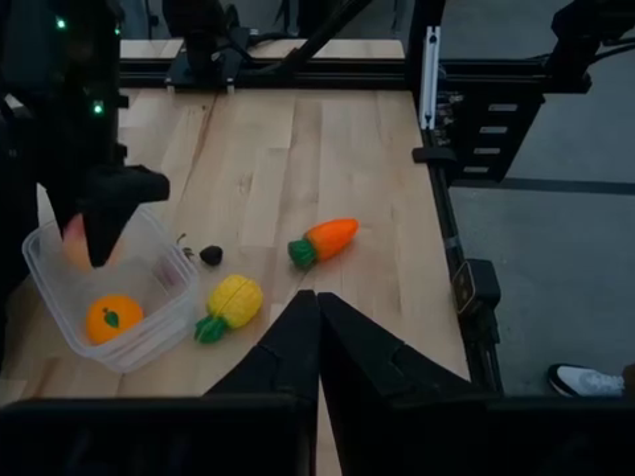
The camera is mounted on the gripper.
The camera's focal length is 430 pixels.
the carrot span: 8.6 cm.
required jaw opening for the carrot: 3.9 cm.
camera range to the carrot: 48.3 cm.
